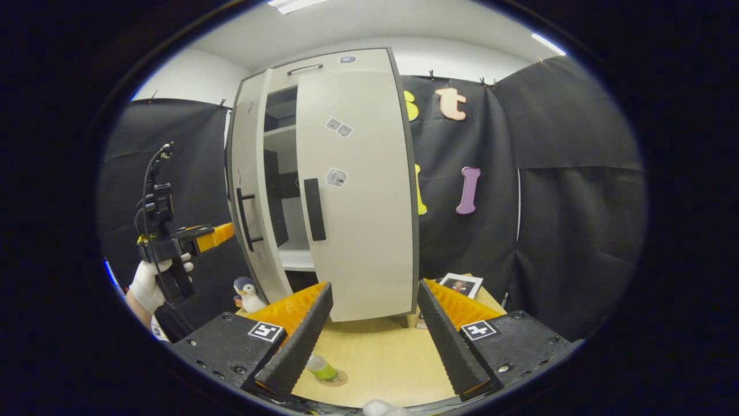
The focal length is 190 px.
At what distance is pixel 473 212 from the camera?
85.9 cm

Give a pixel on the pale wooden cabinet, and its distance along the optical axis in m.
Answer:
(323,185), 0.360 m

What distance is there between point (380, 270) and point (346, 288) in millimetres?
98

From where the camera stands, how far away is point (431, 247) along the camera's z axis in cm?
91.2

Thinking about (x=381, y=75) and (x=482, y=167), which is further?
(x=482, y=167)

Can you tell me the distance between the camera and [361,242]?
39.3 cm

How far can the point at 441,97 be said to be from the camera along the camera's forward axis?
2.408 feet

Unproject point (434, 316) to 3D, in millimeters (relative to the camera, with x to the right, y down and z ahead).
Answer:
(41, 74, 95)

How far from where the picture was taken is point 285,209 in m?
0.663

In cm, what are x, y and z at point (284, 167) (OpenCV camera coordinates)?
(-32.0, -19.0, 62.5)

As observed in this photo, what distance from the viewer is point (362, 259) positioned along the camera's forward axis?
401mm

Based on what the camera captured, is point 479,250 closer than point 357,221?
No

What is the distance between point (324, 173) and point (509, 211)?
1.010 m

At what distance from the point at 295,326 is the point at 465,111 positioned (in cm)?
108.4

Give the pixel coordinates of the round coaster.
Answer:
(338,380)

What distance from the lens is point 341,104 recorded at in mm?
330

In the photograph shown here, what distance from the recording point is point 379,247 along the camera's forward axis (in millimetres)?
399

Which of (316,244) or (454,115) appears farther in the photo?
(454,115)

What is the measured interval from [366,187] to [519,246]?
42.25 inches
